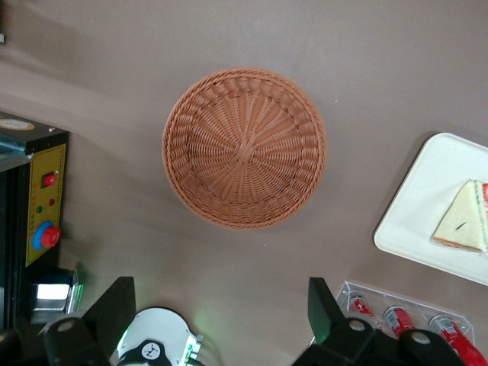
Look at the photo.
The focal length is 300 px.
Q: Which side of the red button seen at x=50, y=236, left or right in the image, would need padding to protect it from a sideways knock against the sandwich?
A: right
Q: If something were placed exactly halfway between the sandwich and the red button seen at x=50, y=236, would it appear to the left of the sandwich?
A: yes
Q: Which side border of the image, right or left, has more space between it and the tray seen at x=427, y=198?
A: left
